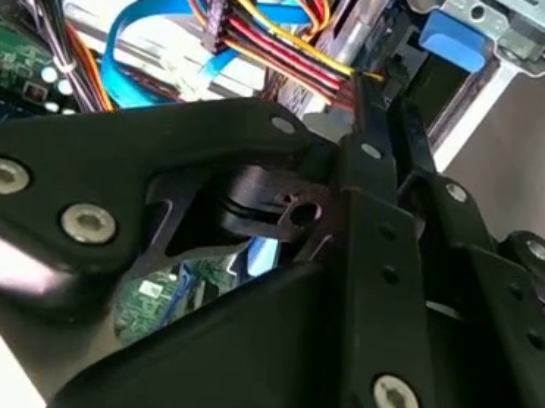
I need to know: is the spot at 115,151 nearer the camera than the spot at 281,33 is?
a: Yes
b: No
a

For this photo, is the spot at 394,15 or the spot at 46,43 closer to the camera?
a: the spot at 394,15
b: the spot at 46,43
a

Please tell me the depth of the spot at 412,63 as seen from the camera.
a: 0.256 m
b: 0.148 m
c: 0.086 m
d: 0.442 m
b

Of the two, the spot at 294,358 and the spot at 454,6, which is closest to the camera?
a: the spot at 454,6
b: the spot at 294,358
b

